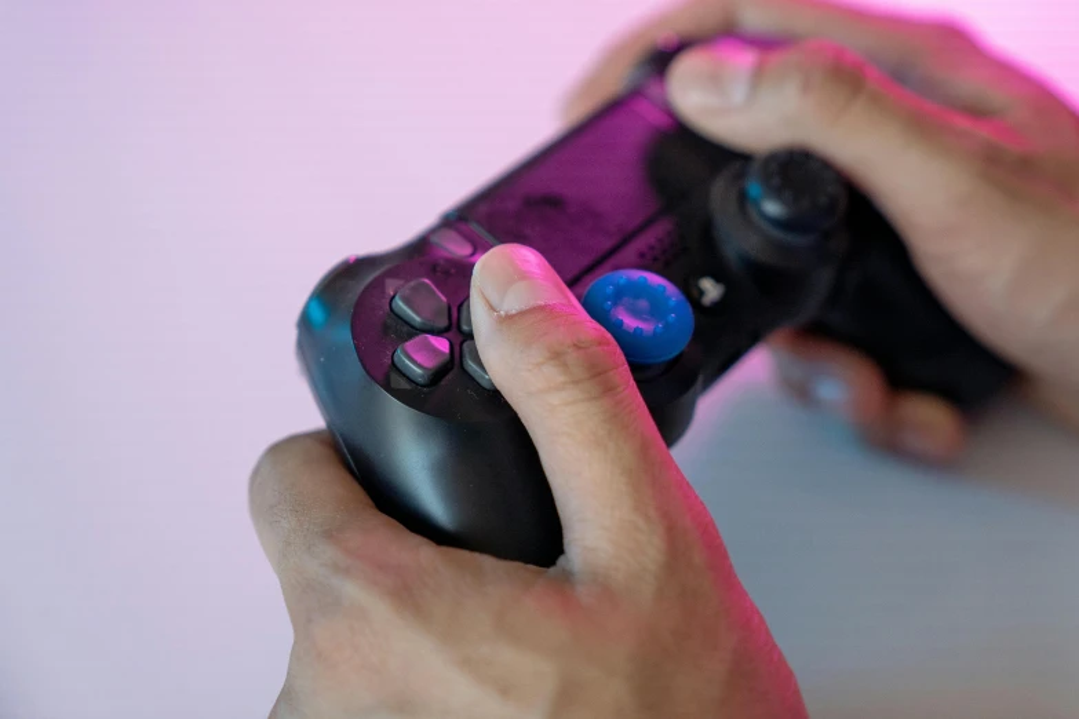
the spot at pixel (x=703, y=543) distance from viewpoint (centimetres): 25.2
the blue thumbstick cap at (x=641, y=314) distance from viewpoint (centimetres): 27.3
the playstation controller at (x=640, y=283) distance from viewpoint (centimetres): 27.6
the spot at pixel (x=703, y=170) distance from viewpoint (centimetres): 31.7
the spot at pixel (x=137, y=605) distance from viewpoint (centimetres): 31.6
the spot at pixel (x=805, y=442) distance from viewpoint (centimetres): 34.7
